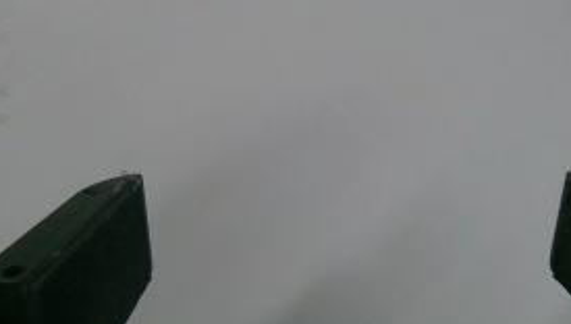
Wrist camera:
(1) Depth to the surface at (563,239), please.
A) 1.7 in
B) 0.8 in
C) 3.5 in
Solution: C)
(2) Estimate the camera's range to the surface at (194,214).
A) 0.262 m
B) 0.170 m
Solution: B)
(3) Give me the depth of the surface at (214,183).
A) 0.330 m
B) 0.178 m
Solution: B)
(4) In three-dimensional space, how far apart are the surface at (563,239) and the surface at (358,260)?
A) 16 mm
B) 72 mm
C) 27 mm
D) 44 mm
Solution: B)
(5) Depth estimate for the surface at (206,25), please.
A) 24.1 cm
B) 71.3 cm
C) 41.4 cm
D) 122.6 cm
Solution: A)
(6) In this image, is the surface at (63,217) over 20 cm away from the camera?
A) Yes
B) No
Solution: B)
